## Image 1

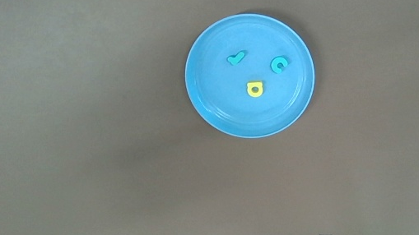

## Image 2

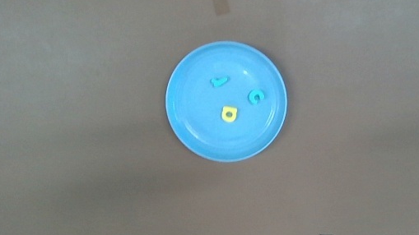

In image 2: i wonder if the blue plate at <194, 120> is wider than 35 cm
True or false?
False.
